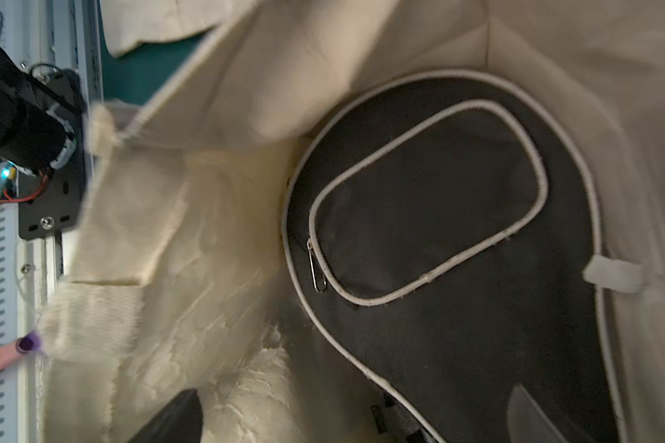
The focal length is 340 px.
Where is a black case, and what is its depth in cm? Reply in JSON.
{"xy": [435, 206], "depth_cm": 23.4}
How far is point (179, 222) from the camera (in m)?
0.140
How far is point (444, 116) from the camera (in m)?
0.242
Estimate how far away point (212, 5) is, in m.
0.452
